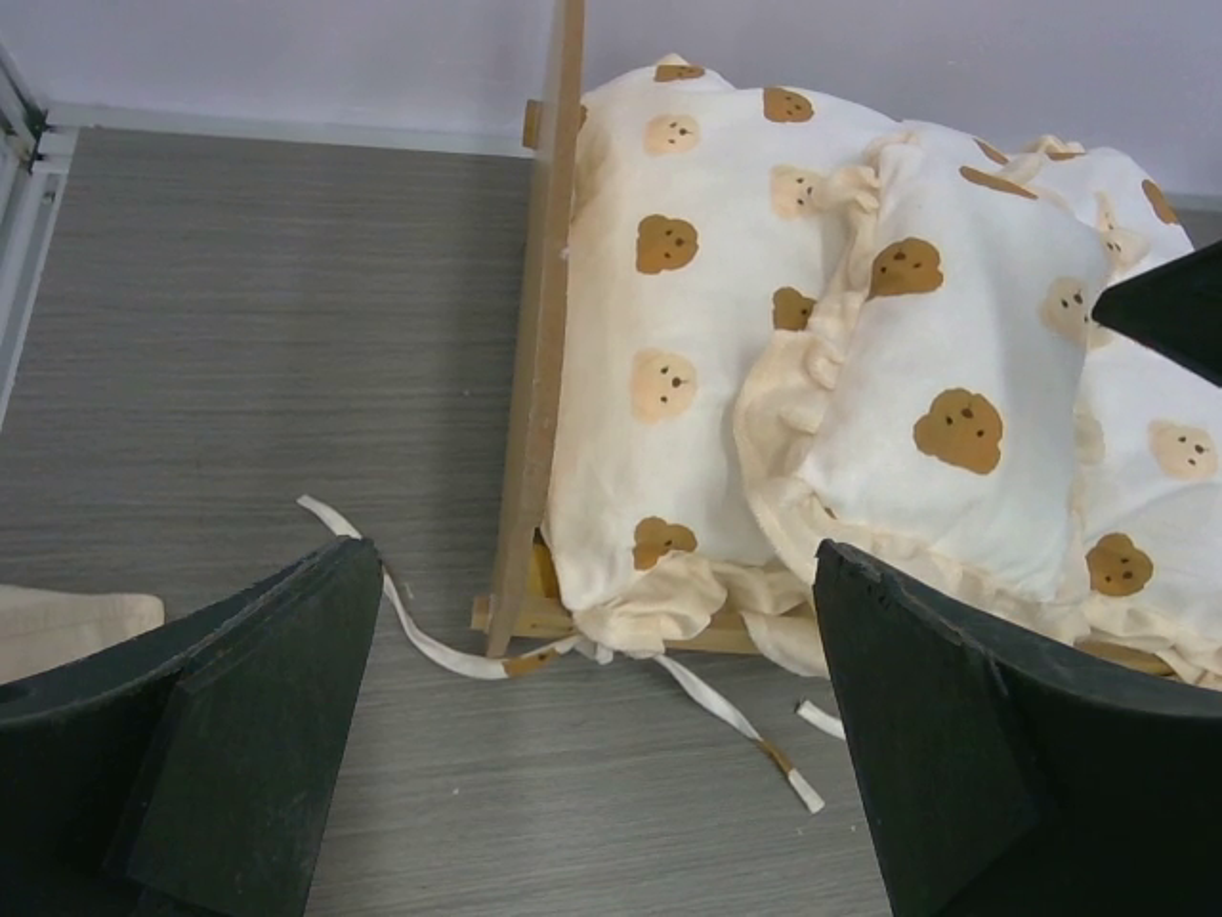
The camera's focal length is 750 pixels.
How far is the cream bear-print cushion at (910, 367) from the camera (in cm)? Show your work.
Actual size ≈ 13.7 cm
Opposite edges: (774, 337), (1074, 404)
Apparent size = √((1074 − 774)² + (404 − 337)²) = 307 px
Depth = focal length × actual size ÷ apparent size = 750 × 13.7 ÷ 307 = 33.5 cm
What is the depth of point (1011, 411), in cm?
32.2
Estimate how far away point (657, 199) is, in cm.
40.6
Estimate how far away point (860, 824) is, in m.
0.45
